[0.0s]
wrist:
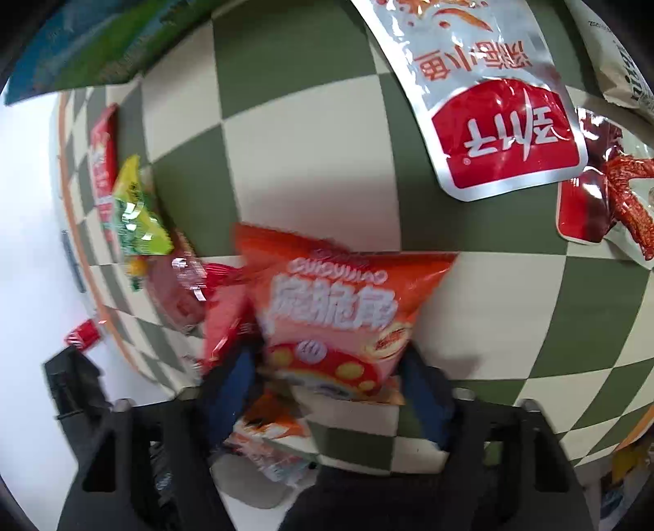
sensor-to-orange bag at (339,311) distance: 8.6 centimeters
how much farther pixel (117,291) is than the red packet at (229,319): 13.2 centimeters
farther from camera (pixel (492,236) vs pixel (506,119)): Pixel (492,236)
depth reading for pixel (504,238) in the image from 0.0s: 8.4 centimeters
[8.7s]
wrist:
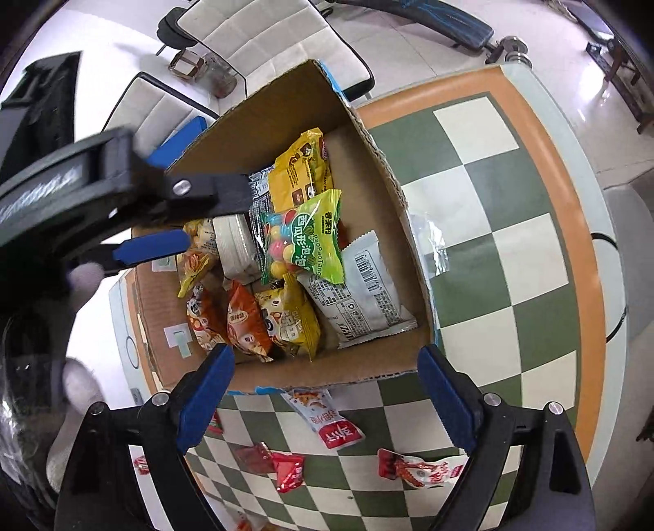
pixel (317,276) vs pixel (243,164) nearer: Pixel (317,276)
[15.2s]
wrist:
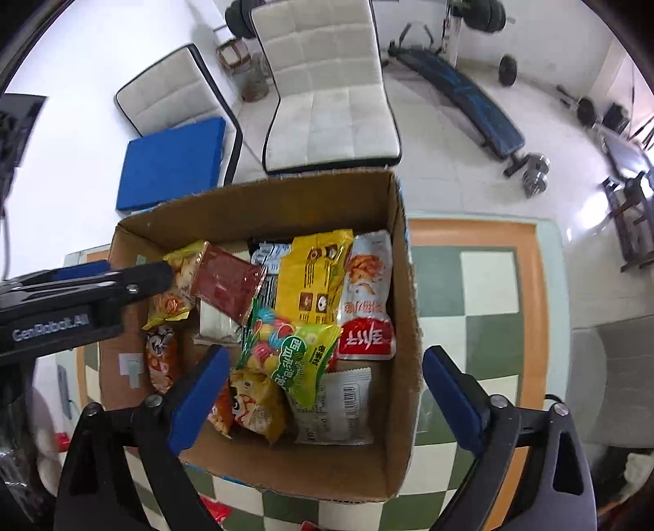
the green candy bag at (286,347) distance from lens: 22.7 centimeters
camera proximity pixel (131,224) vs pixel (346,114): Pixel (131,224)
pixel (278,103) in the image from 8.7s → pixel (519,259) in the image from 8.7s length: 29.8 centimeters
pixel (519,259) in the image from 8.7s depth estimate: 20.9 centimeters
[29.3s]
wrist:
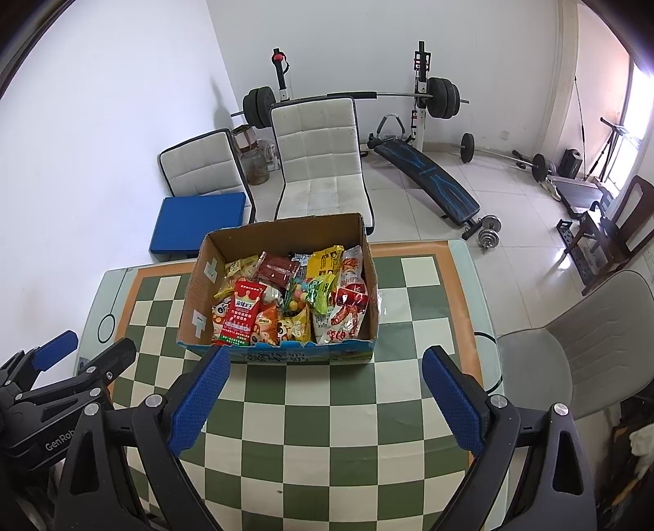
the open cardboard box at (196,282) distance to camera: 48.8 centimeters
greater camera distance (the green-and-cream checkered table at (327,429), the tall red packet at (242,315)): The tall red packet
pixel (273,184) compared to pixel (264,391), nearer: Pixel (264,391)
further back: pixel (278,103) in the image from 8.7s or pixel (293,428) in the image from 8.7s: Pixel (293,428) in the image from 8.7s
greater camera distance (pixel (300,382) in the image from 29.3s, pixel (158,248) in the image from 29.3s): Pixel (158,248) in the image from 29.3s
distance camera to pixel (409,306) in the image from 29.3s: 51.0 centimeters
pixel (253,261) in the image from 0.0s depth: 9.3 centimeters
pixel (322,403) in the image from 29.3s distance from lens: 42.2 centimeters
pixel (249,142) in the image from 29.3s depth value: 199.2 centimeters
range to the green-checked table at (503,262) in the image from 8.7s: 21.7 centimeters
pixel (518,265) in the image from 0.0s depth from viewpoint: 8.6 centimeters
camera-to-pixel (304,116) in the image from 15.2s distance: 83.0 centimeters
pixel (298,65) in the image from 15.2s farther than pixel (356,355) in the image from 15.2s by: 52.5 centimeters
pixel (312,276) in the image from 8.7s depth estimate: 24.1 centimeters
